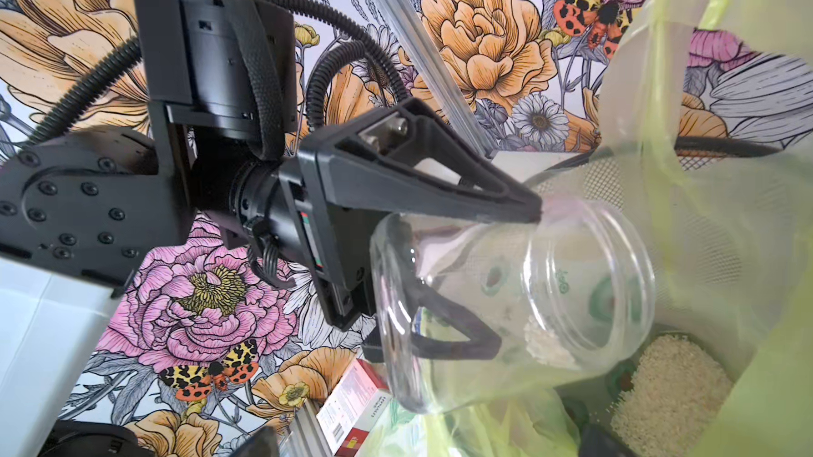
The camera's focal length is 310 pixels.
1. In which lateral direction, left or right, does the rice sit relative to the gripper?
right
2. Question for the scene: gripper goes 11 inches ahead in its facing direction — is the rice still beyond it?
no
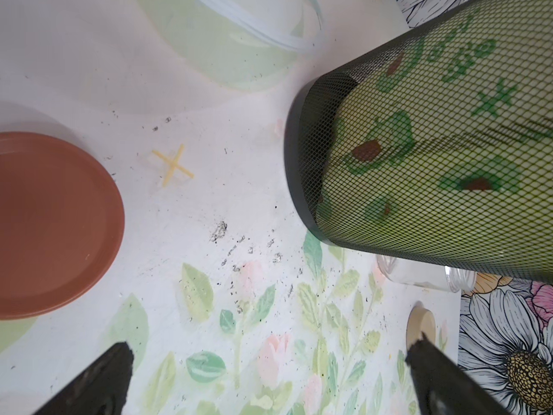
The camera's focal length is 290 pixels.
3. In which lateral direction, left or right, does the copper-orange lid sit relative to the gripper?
left
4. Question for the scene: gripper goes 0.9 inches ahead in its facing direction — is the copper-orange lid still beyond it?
yes
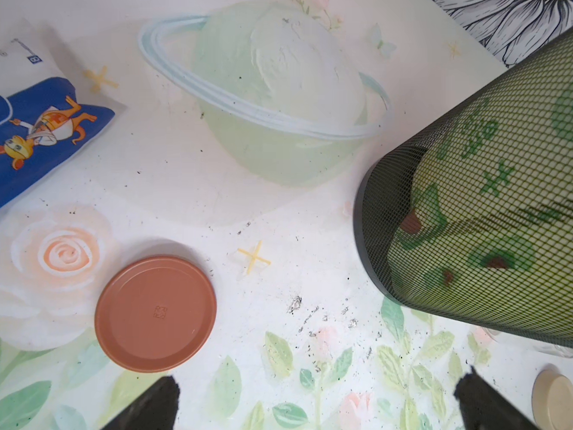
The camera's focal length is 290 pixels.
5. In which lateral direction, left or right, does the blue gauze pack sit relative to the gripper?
left
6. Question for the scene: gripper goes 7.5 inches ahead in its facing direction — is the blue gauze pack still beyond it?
no
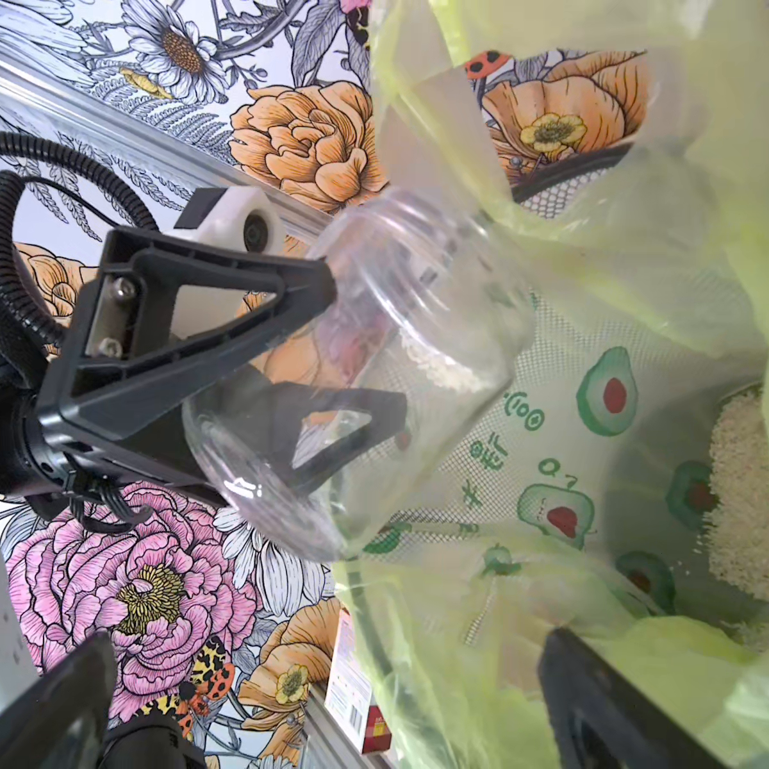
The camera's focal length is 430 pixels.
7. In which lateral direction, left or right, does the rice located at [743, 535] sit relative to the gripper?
right
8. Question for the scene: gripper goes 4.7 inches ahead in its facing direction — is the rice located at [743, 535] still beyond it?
yes
